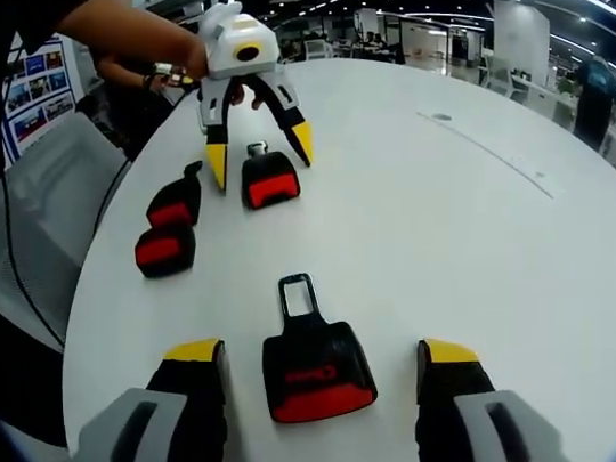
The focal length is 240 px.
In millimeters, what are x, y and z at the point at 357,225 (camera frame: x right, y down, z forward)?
(42, -5, 201)

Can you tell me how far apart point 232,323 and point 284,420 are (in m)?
0.079

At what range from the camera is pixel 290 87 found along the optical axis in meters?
0.238

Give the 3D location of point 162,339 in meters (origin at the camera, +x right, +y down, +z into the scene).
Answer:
(-0.108, 0.079, 0.141)

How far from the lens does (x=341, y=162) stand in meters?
0.282

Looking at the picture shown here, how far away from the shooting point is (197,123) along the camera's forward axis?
550 millimetres

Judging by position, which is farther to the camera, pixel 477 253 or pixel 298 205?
pixel 298 205

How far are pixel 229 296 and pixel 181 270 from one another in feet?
0.192

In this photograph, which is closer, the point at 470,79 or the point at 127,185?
the point at 127,185

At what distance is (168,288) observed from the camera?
0.176 meters

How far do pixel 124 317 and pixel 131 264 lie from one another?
0.067 metres

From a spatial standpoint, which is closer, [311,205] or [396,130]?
[311,205]

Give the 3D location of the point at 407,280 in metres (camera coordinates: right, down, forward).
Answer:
(0.070, 0.034, 0.156)

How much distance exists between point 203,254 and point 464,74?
5414mm

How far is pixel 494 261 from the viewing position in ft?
0.498

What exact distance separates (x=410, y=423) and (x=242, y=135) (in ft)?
1.499

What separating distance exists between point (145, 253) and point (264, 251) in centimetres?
10.1

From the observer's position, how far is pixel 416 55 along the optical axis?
3.801 meters

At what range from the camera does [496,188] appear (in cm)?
21.8

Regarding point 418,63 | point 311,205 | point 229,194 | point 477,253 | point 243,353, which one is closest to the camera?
point 243,353

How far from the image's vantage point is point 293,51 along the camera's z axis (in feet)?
12.273

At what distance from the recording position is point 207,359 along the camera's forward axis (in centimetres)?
8.4

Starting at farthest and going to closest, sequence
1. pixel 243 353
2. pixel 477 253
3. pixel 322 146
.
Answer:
1. pixel 322 146
2. pixel 477 253
3. pixel 243 353
